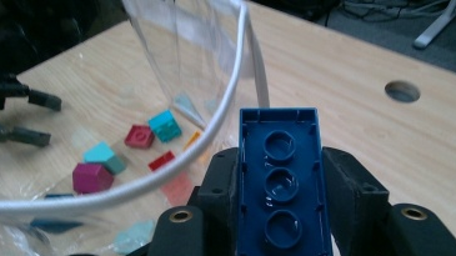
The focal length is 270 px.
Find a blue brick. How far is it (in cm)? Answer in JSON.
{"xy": [164, 128], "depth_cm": 34.9}
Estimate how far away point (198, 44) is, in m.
0.264
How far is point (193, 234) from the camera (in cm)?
6.1
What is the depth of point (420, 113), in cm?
37.4
